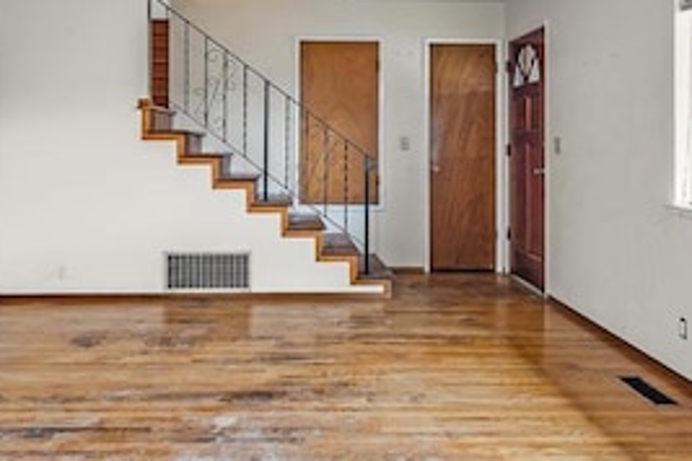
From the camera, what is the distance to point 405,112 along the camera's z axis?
6.60 meters

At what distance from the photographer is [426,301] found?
18.3ft

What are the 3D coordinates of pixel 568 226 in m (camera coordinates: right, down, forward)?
(1.58, -0.06, 5.27)

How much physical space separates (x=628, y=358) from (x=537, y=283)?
1.82 metres

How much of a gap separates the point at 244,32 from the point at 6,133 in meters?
2.24

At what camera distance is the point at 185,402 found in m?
3.47

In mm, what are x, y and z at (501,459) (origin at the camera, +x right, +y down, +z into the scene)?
(584, 849, 2930)

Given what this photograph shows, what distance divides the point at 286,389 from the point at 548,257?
2.81 meters

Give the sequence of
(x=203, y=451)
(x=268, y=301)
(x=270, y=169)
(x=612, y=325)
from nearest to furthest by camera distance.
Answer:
(x=203, y=451)
(x=612, y=325)
(x=268, y=301)
(x=270, y=169)

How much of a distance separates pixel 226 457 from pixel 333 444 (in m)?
0.43

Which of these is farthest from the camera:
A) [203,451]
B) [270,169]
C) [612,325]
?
[270,169]

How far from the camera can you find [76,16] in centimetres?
523

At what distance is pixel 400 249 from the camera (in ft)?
22.4

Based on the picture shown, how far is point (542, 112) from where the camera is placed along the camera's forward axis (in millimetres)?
5754

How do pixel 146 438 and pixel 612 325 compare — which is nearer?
pixel 146 438

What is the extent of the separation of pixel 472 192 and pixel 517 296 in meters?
1.26

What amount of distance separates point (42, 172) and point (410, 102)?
3227 mm

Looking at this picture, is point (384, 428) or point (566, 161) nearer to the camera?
point (384, 428)

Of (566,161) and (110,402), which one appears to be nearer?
(110,402)

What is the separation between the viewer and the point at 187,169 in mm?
5439

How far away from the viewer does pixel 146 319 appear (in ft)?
16.2

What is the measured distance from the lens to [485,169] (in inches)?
265

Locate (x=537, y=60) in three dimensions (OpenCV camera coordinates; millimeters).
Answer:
(1553, -1406, 5826)
